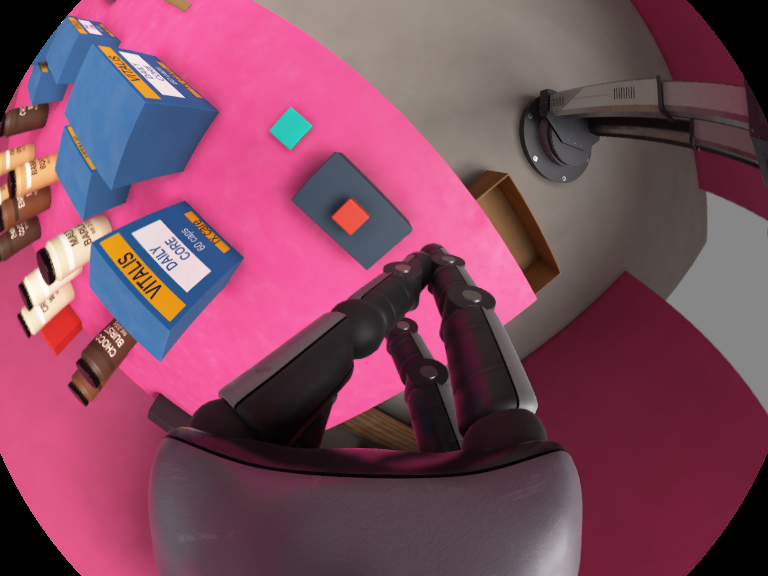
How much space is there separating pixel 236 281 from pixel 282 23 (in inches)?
18.63

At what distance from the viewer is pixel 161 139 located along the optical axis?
20.6 cm

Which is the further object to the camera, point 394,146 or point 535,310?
point 535,310

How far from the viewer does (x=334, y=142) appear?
0.323 meters

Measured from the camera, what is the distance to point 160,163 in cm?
24.1

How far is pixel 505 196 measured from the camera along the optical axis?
107.8 cm

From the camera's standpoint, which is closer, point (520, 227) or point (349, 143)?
point (349, 143)

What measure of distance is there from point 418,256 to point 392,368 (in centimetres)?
47.0

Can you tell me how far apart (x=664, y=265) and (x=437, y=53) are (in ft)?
8.427

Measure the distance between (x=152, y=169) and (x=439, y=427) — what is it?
45.6 cm

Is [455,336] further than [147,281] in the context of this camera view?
No

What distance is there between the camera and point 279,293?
1.458 feet

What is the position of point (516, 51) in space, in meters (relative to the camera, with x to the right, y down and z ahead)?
(0.645, -1.152, 0.713)

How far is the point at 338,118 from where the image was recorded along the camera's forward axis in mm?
305

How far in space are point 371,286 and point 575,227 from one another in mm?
1607

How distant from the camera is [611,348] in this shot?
1.121 m

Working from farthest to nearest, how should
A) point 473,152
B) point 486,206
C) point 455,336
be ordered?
point 486,206, point 473,152, point 455,336

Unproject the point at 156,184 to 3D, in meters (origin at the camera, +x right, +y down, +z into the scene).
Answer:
(-0.447, -0.203, 0.321)

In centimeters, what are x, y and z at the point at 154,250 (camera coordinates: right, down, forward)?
(-32.0, -5.2, 24.5)

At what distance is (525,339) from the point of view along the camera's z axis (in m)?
1.558

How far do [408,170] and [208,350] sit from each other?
0.614 metres

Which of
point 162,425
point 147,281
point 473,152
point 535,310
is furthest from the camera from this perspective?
point 535,310

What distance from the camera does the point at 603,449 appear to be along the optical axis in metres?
0.788
